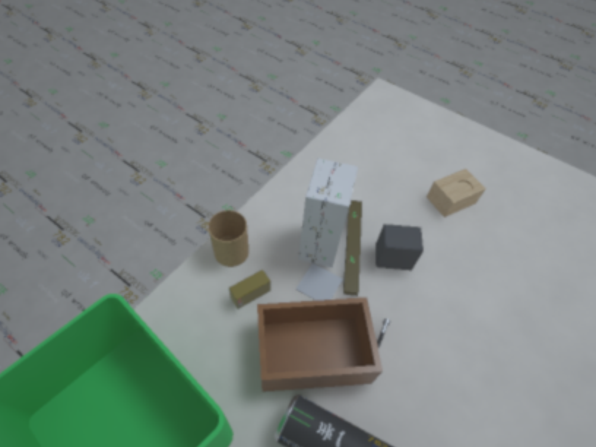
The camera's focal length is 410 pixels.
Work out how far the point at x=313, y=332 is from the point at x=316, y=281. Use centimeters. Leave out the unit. 7
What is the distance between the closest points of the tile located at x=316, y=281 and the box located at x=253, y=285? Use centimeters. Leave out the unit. 3
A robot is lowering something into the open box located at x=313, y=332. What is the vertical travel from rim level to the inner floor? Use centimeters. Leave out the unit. 5
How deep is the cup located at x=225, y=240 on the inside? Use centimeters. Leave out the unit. 6
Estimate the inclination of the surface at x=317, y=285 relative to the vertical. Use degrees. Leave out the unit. 90
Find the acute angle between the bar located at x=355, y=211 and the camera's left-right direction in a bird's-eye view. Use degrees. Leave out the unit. 84
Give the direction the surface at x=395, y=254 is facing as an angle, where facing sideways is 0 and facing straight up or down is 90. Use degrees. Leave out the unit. 2
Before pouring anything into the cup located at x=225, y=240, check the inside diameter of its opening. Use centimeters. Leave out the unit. 5
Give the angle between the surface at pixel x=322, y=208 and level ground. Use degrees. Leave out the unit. 89
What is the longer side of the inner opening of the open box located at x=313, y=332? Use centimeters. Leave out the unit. 12
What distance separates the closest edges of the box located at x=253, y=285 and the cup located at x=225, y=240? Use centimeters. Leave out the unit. 4
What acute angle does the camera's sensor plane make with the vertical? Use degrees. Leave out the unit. 54
